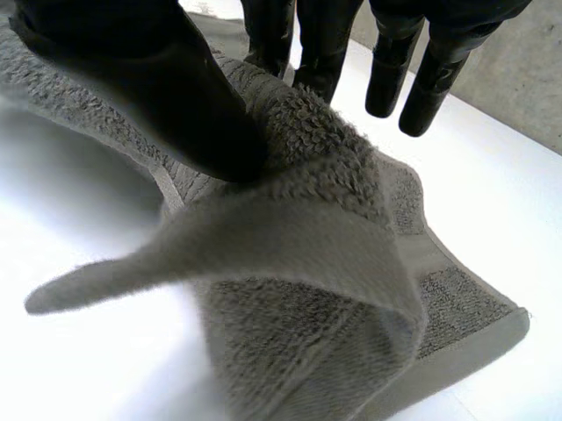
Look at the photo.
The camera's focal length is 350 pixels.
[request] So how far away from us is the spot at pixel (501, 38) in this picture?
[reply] about 58.3 centimeters
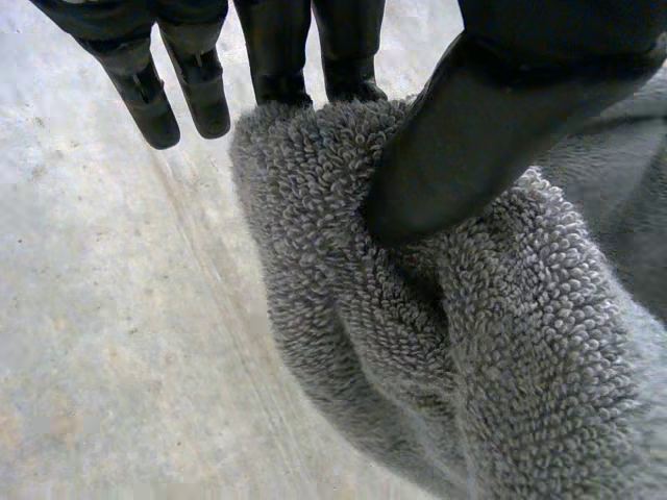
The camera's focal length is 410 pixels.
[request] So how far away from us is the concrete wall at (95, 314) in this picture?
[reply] about 58.0 centimeters
